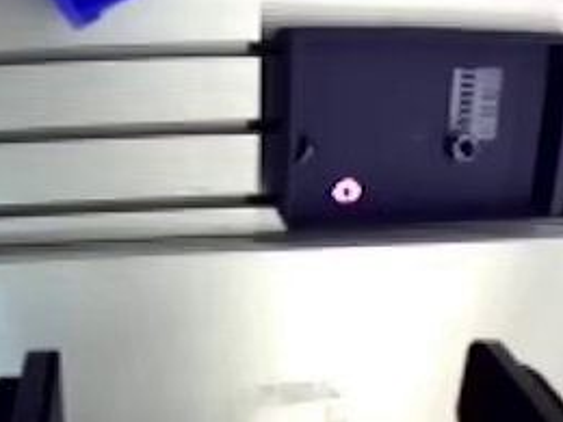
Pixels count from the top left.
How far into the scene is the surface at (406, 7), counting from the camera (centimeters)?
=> 51.3 cm
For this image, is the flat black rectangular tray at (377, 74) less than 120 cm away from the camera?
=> yes
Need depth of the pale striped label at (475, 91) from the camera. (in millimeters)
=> 540 mm
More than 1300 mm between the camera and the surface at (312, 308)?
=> no
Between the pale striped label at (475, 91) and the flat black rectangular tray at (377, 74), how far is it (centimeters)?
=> 7.1 cm
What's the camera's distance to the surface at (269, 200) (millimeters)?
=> 551 mm
